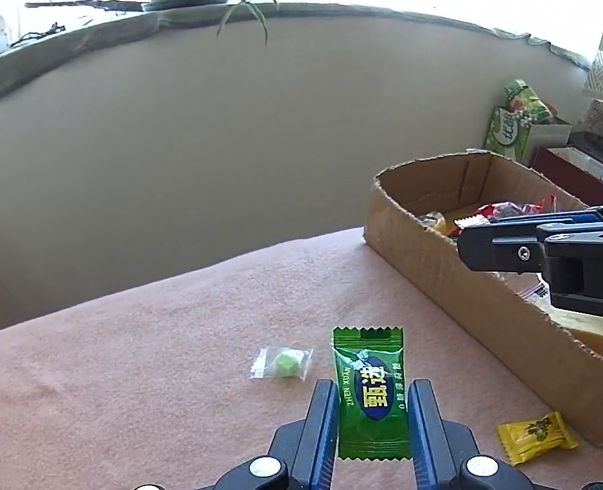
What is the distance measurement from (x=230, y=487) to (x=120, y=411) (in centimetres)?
17.6

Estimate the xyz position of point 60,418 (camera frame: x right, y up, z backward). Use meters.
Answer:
(-0.158, -0.101, -0.200)

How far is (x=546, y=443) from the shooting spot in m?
0.172

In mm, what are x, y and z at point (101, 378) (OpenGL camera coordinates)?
(-136, -82, -227)

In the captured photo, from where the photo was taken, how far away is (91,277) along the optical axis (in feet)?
2.209

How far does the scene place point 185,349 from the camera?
0.817ft

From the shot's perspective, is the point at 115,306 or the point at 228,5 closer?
the point at 115,306

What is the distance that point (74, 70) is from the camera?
48.3cm

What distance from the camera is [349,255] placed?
32.2cm

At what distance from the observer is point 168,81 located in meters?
0.557

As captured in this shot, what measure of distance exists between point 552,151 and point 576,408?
2.693ft

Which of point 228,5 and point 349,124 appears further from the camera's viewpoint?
point 349,124

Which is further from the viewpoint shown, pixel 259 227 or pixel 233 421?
pixel 259 227

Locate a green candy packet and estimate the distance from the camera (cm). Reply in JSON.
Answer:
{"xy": [371, 393], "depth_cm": 11.3}

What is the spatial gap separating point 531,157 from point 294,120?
553mm

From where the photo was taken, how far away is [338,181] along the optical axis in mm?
794

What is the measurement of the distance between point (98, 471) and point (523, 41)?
1.032 meters

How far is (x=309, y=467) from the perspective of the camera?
0.076 metres
